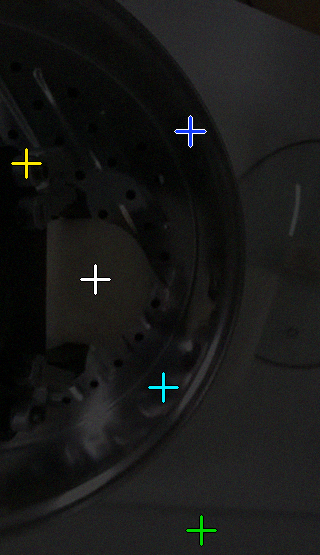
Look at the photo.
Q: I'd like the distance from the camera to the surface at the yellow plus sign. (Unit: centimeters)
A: The range from the camera to the surface at the yellow plus sign is 14.0cm.
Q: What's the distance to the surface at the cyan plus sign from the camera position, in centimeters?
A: The surface at the cyan plus sign sits 23.3cm from the camera.
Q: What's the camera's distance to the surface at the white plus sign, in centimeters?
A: The camera depth at the surface at the white plus sign is 23.5cm.
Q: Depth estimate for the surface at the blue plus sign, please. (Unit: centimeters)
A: Seen from the camera, the surface at the blue plus sign lies at a depth of 22.6cm.
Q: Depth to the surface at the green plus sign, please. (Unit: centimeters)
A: The camera sees the surface at the green plus sign at a depth of 48.5cm.
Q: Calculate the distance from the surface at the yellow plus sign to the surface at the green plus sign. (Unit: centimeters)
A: In the real scene, the surface at the yellow plus sign and the surface at the green plus sign are separated by 51.7cm, point to point.
